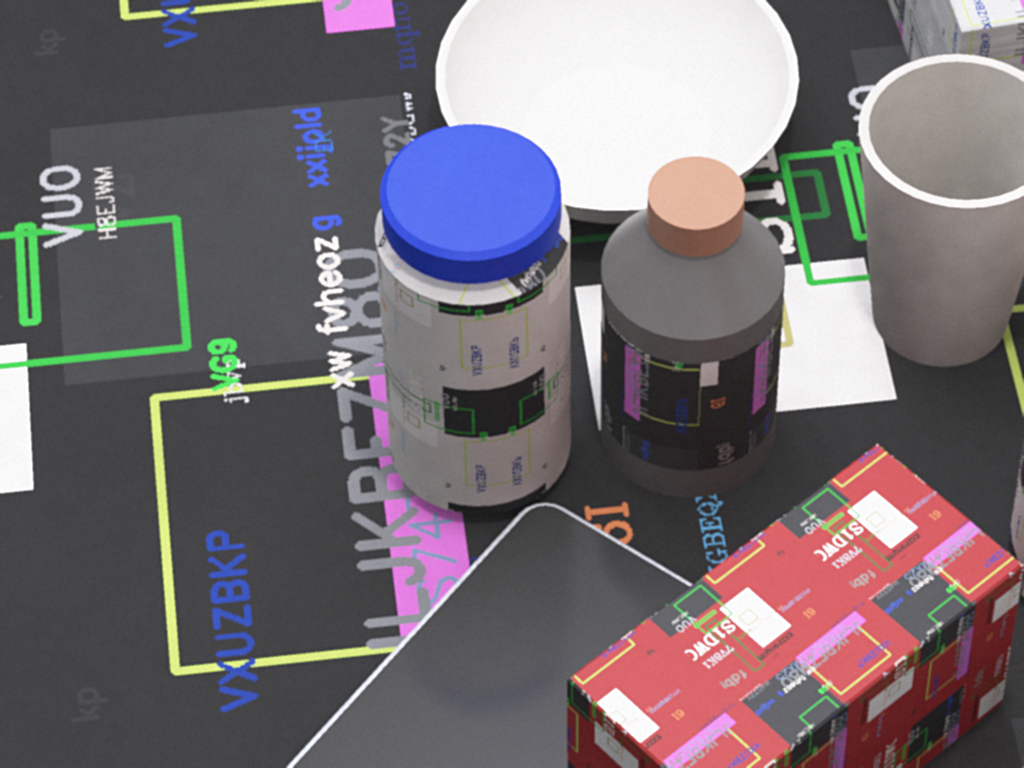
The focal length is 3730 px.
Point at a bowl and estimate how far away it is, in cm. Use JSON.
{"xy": [622, 87], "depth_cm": 133.4}
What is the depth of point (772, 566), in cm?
111.5
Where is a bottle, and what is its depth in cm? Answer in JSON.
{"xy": [691, 334], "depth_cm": 116.0}
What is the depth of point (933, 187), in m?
1.26
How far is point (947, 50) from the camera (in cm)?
128.5
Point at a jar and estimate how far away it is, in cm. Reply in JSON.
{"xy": [475, 317], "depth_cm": 113.6}
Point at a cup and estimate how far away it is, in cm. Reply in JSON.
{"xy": [935, 243], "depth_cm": 119.8}
